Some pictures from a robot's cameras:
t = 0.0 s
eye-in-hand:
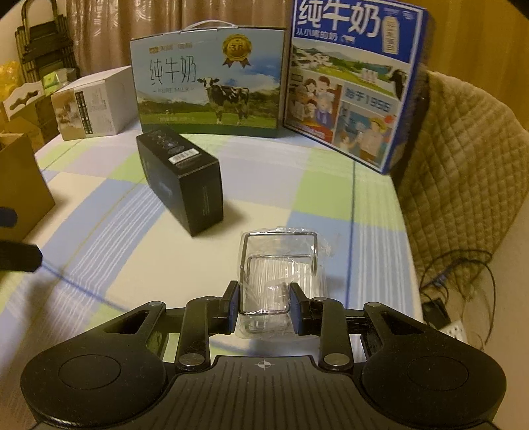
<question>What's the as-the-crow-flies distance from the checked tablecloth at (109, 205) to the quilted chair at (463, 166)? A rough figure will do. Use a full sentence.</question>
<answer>Going straight from the checked tablecloth at (109, 205) to the quilted chair at (463, 166) covers 63 cm.</answer>
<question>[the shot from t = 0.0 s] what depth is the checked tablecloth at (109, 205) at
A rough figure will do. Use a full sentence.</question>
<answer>The checked tablecloth at (109, 205) is at a depth of 28 cm.</answer>
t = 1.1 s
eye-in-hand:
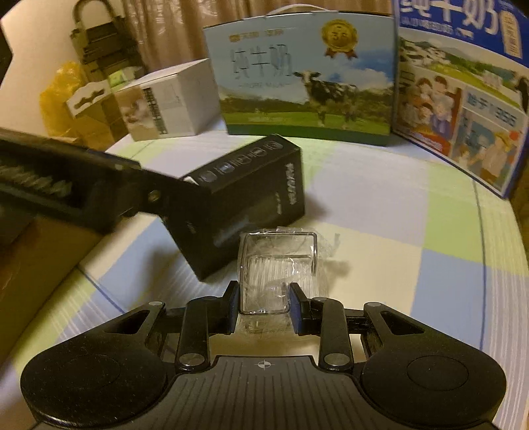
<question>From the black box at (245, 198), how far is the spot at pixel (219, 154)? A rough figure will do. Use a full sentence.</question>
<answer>The distance separating the black box at (245, 198) and the spot at pixel (219, 154) is roughly 21 cm.</answer>
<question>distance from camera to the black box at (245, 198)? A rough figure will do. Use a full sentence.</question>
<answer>In camera coordinates, the black box at (245, 198) has a depth of 19 cm.</answer>
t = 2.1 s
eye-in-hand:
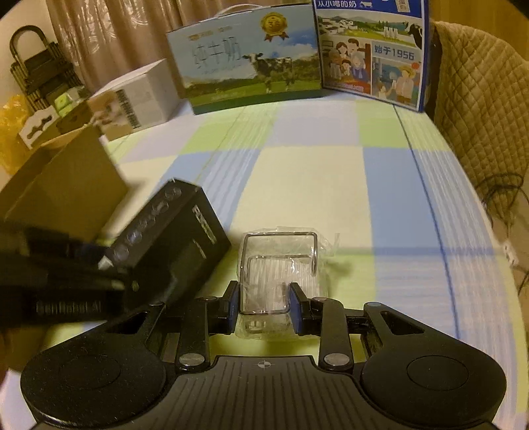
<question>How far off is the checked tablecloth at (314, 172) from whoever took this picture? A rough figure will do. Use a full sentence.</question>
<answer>The picture puts the checked tablecloth at (314, 172) at a depth of 29 cm.</answer>
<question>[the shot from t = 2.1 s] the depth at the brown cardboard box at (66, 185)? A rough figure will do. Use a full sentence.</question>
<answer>The brown cardboard box at (66, 185) has a depth from the camera of 23 cm.</answer>
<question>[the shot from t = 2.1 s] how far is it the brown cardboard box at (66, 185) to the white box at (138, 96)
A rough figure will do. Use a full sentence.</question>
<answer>The real-world distance between the brown cardboard box at (66, 185) and the white box at (138, 96) is approximately 30 cm.</answer>
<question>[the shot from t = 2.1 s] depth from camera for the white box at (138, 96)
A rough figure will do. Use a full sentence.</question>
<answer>Measured from the camera, the white box at (138, 96) is 42 cm away.</answer>
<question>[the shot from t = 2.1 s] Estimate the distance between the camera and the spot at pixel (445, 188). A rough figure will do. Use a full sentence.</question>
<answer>As far as I can tell, the spot at pixel (445, 188) is 24 cm from the camera.</answer>
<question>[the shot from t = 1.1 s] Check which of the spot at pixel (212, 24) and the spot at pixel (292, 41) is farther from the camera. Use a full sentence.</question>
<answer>Of the spot at pixel (212, 24) and the spot at pixel (292, 41), the one sitting further away is the spot at pixel (212, 24).</answer>
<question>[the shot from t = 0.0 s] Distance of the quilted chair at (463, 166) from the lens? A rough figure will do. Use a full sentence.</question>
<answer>The camera sees the quilted chair at (463, 166) at a depth of 37 cm.</answer>
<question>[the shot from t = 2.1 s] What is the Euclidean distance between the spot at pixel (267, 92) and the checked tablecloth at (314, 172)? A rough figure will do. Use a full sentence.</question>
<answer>The straight-line distance between the spot at pixel (267, 92) and the checked tablecloth at (314, 172) is 24 cm.</answer>
